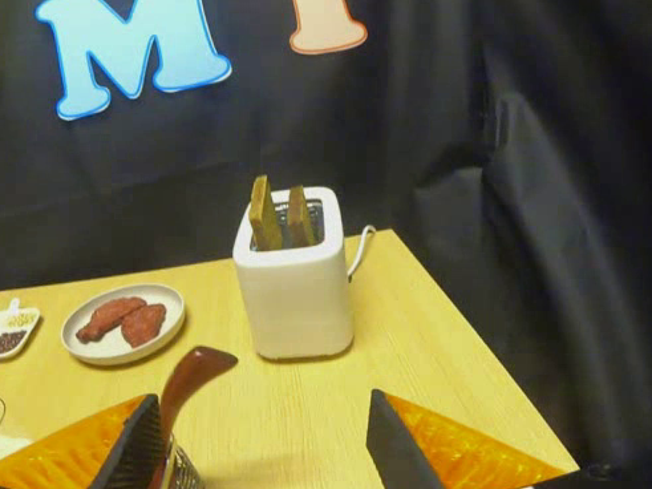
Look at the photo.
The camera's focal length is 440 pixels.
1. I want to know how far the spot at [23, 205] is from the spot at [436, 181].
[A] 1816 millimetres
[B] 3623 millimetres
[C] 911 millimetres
C
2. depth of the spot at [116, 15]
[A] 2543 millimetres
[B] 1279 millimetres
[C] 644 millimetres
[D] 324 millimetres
C
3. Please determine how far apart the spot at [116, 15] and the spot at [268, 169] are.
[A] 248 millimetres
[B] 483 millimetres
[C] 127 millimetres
B
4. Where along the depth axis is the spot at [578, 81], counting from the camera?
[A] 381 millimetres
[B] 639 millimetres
B
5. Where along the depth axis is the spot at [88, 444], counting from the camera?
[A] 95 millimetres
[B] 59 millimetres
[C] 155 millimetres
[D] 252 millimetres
A
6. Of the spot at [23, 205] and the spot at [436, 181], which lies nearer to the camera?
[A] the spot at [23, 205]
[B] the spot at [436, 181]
A
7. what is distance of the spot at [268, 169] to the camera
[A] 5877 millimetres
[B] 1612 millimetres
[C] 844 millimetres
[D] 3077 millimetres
C
